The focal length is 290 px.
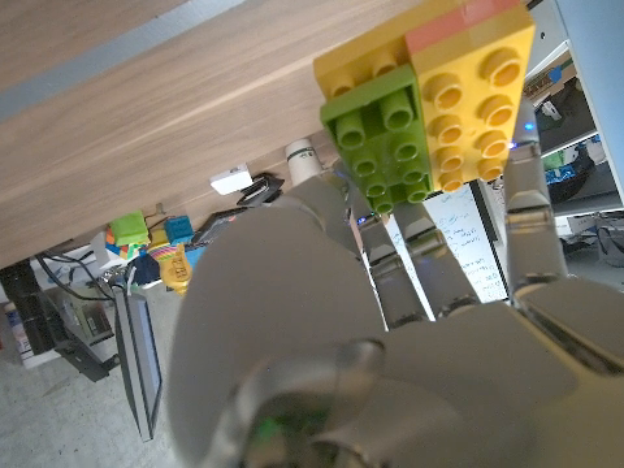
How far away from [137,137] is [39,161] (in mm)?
87

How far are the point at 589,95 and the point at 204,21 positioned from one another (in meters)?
1.438

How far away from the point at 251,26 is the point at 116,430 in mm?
1564

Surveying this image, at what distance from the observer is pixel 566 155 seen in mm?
1313

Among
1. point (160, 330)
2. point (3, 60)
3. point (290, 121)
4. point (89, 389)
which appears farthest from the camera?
point (160, 330)

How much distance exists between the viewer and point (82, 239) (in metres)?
0.699

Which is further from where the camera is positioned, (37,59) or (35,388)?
(35,388)

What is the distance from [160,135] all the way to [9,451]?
1178mm

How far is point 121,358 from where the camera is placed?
796mm

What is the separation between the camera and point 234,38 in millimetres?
242

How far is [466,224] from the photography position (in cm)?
187.8

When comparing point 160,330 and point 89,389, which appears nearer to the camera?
point 89,389

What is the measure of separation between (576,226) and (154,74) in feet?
6.481

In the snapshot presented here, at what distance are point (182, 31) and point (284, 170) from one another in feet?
1.775

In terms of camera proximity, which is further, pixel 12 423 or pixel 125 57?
pixel 12 423

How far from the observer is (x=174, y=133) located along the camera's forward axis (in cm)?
33.7

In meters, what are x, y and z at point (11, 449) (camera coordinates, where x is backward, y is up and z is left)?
(-0.922, -0.602, 0.906)

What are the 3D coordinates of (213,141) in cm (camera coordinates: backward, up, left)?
(-38.3, 10.7, 12.3)

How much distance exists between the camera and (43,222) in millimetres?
425

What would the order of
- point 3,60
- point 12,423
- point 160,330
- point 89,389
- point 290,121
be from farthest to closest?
point 160,330 > point 89,389 > point 12,423 > point 290,121 > point 3,60

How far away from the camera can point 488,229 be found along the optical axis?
1.861 metres

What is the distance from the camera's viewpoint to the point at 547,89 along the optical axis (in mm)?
1239

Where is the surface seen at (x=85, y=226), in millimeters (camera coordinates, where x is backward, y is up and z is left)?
(-489, 9, 357)
